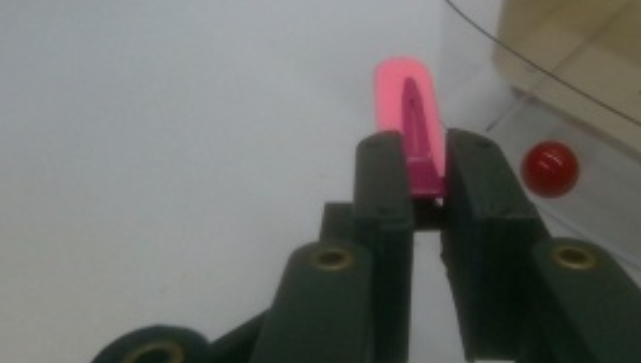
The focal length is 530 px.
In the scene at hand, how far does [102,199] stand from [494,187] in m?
0.200

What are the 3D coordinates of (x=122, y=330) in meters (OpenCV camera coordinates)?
(-0.071, 0.054, 0.205)

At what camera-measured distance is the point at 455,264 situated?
0.279 ft

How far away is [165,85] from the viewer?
27.6cm

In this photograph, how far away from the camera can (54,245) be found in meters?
0.229

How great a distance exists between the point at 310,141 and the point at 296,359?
7.60 inches

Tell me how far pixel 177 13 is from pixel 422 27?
0.143m

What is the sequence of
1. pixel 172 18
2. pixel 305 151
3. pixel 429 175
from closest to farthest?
1. pixel 429 175
2. pixel 305 151
3. pixel 172 18

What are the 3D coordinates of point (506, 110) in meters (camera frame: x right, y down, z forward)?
(0.088, -0.033, 0.238)

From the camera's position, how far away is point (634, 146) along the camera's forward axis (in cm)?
20.3

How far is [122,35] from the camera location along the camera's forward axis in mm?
303

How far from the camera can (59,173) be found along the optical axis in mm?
250

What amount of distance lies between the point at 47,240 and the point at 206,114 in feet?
0.281

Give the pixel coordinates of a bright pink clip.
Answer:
(407, 124)

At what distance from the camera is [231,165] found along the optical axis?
242 millimetres

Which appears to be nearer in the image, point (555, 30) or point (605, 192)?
point (605, 192)

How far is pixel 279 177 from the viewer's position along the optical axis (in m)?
0.236

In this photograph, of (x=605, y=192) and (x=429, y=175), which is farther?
(x=605, y=192)
